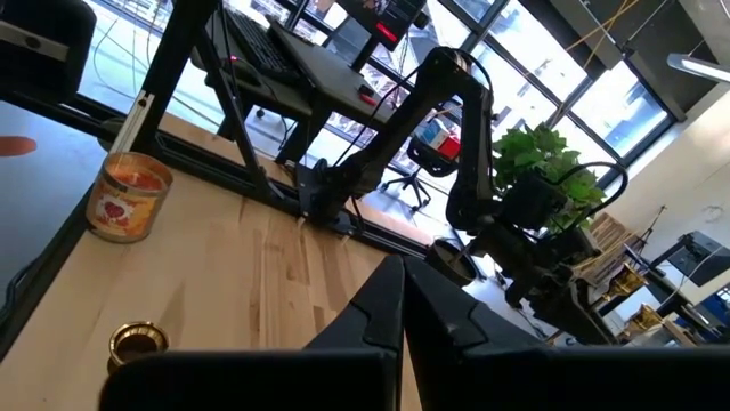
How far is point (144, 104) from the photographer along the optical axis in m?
0.554

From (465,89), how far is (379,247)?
407 mm

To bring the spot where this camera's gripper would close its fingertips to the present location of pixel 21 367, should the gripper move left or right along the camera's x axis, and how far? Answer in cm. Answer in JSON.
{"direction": "left", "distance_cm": 31.0}

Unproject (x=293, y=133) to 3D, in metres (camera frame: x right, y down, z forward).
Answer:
(-0.246, -0.226, 1.156)

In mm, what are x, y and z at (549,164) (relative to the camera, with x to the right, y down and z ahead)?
(292, -66, 607)

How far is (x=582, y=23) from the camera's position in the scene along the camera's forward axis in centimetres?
352.5

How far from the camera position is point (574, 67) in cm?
387.6

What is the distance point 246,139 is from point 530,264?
486 mm

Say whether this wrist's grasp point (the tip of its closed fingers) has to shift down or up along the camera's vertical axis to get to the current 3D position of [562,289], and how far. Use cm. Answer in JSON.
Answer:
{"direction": "down", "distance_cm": 8.1}

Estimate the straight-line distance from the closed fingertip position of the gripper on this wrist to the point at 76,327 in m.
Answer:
0.403

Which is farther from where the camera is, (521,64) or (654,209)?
(654,209)

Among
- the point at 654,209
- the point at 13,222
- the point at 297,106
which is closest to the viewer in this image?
the point at 13,222

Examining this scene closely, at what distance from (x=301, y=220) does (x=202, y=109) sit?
191.7 cm

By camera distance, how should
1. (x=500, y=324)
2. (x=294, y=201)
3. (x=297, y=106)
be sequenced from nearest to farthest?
1. (x=500, y=324)
2. (x=294, y=201)
3. (x=297, y=106)

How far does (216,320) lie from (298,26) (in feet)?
10.975

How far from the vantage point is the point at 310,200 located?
778mm

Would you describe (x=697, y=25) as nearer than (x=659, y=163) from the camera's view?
Yes

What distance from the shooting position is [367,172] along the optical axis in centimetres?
70.9

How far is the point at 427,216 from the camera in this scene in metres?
3.626

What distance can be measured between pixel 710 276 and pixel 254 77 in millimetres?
3595

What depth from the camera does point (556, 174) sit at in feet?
1.978

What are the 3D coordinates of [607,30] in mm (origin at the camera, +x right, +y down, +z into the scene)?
(2335, -1735, 3621)

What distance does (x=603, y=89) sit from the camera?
13.374ft

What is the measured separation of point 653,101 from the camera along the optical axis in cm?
423.9

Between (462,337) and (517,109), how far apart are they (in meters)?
4.447

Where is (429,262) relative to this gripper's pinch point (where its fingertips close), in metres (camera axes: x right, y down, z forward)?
(0.113, 0.104, 0.686)

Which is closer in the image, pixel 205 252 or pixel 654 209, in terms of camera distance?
pixel 205 252
